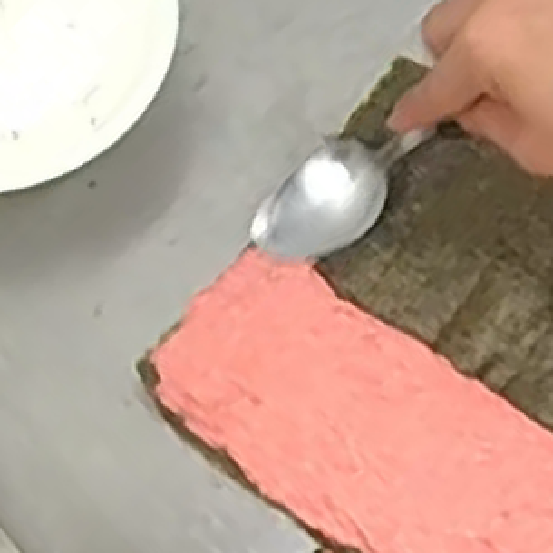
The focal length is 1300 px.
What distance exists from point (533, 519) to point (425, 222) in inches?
4.93

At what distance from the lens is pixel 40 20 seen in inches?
21.21

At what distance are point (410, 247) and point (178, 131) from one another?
10.7 centimetres

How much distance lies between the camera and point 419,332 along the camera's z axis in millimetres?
502

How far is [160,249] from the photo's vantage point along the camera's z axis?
51.8 cm

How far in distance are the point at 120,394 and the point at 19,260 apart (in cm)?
7.0

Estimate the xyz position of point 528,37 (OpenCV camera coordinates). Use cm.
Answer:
(7.7, -7.3, 40.2)

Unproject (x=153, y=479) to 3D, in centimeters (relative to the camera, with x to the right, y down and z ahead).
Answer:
(-4.6, 7.6, 48.1)

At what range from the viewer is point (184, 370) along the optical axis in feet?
1.611

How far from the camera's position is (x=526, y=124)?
41.8 centimetres

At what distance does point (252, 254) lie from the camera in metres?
0.511

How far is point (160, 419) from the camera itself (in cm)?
49.0

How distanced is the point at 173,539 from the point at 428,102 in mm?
182

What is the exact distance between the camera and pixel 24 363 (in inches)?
19.68

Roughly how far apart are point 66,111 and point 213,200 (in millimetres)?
68

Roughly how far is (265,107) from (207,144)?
29 mm

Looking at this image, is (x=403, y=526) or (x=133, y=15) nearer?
(x=403, y=526)

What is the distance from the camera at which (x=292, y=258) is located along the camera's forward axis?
50.4 cm

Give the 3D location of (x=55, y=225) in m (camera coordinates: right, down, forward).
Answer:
(-0.089, -0.020, 0.521)

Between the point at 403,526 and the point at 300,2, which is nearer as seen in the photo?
the point at 403,526
